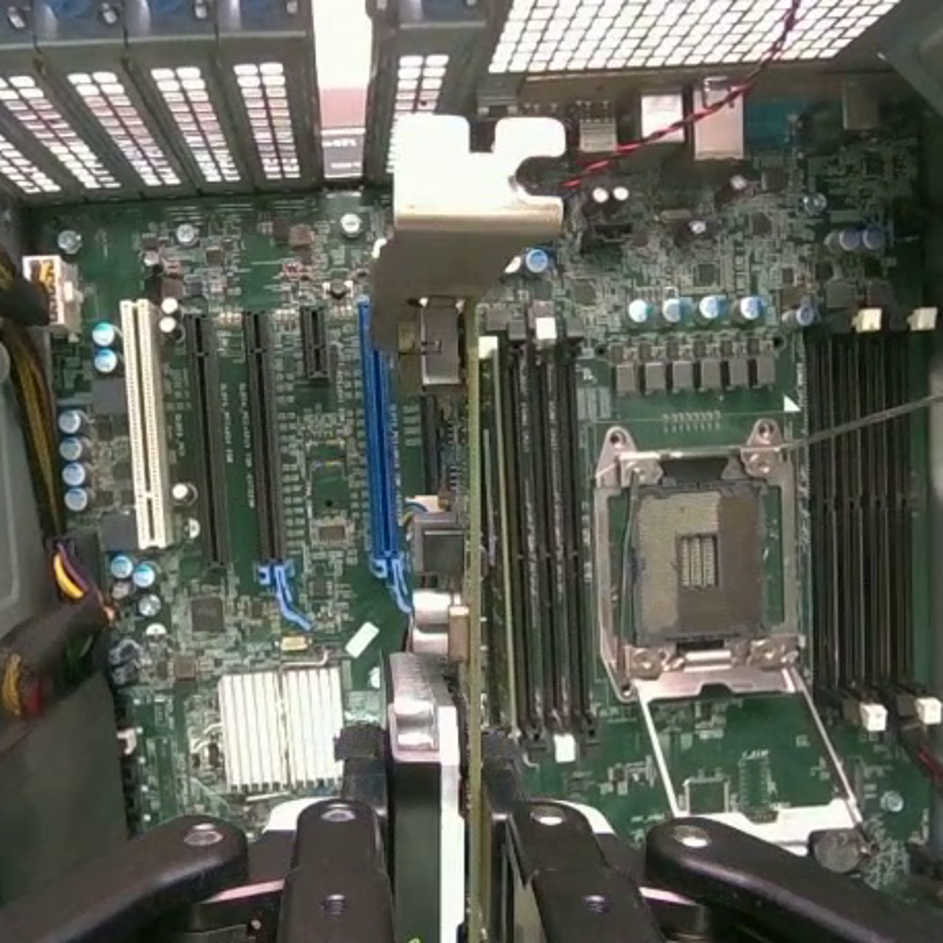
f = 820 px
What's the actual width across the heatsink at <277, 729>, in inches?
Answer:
My estimate is 1.7 in.
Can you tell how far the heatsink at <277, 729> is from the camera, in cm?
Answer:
Roughly 29.7 cm from the viewpoint.
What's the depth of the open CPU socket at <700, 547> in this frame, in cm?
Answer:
That's 30.1 cm.
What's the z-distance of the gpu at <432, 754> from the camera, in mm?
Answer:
Estimated at 131 mm.
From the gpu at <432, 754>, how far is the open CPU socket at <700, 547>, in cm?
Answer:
Estimated: 20.5 cm.
